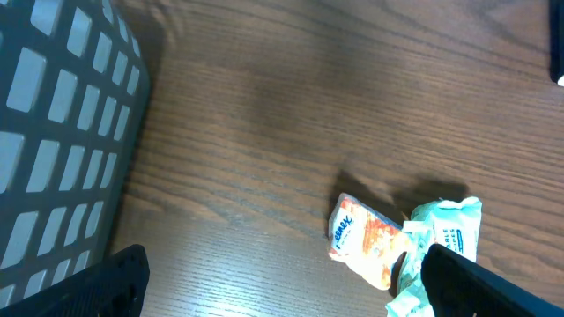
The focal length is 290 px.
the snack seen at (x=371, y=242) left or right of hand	Right.
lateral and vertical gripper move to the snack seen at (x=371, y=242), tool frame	Right by 6.6 cm, down by 7.9 cm.
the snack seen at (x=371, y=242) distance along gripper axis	9.5 cm.
